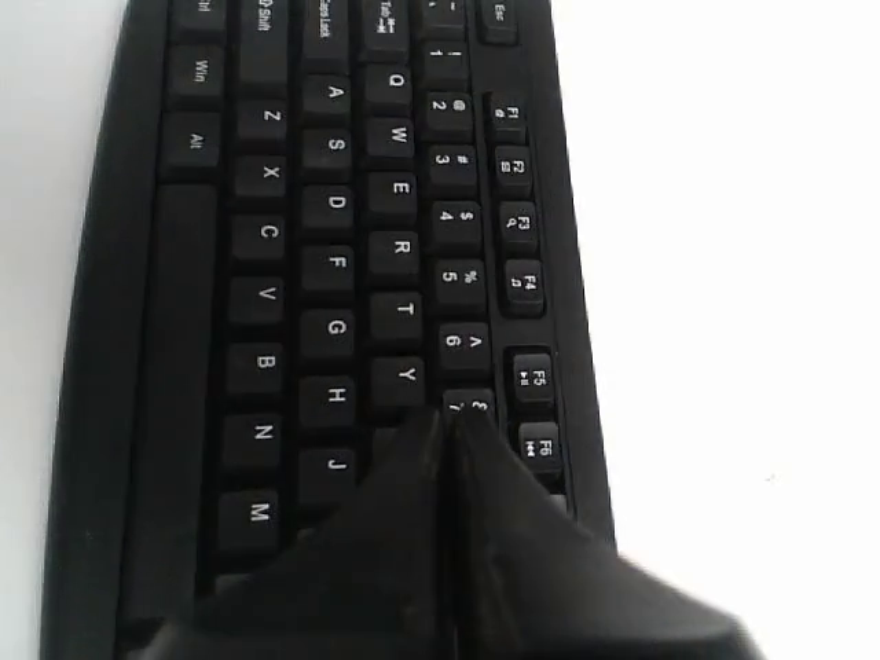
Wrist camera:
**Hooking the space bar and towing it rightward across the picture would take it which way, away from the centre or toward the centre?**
toward the centre

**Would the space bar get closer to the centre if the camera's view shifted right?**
no

